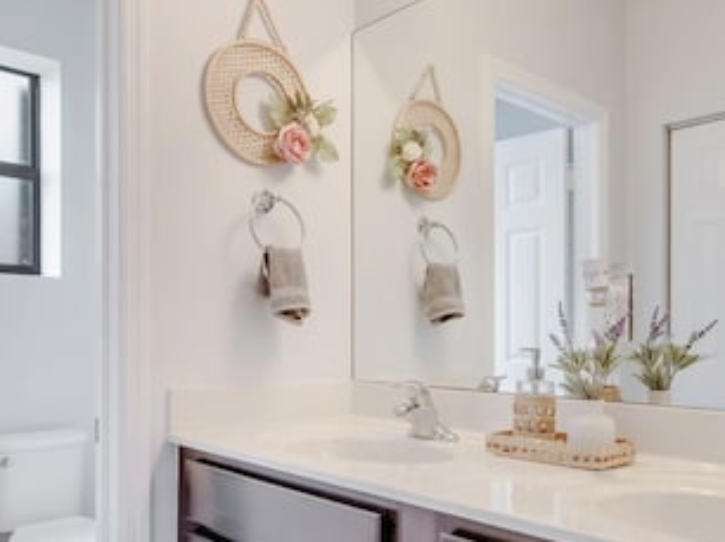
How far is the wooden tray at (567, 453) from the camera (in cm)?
127.3
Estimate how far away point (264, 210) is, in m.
1.74
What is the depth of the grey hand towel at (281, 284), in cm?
169.4
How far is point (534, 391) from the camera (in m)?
1.38
